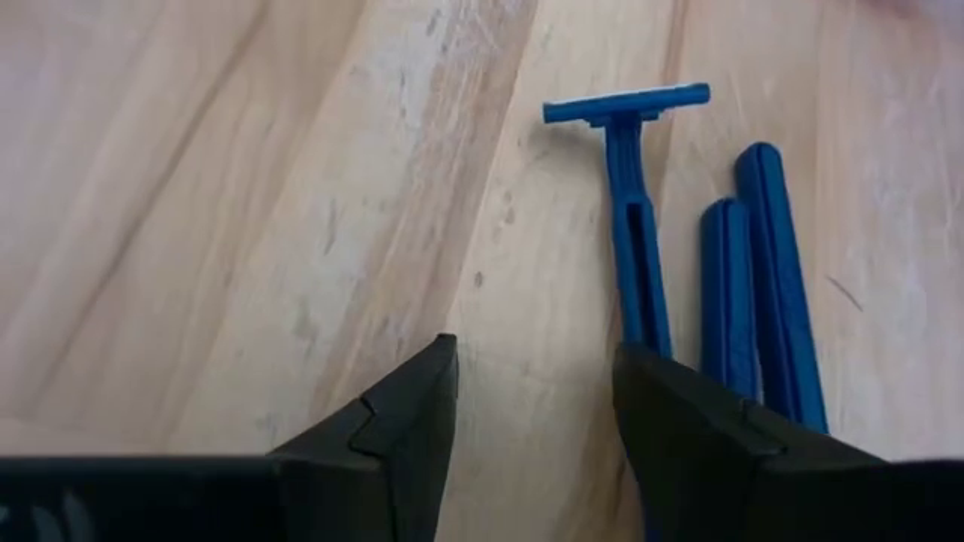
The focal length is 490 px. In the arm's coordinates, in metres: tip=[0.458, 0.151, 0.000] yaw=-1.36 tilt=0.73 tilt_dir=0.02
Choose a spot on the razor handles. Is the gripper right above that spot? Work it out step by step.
Razor handles: pixel (649, 325)
Where the gripper would land: (531, 354)
Offset right in the picture ≈ 0.025 m
Offset up in the picture ≈ 0.005 m
Picture right, in the arm's axes = (cos(yaw), sin(yaw)) = (cos(-1.36), sin(-1.36)) = (0.209, -0.978)
Picture up, in the arm's axes = (-sin(yaw), cos(yaw)) = (0.978, 0.209)
Move = offset right × picture right + offset up × picture up = 0.025 × (0.209, -0.978) + 0.005 × (0.978, 0.209) = (0.010, -0.023) m
New position = tip + move = (0.458, 0.151) + (0.010, -0.023) = (0.468, 0.128) m
Distance to move = √(0.010² + (-0.023)²) = 0.025 m
Lined up (within 0.02 m)? 0.025 ≥ 0.02, so no
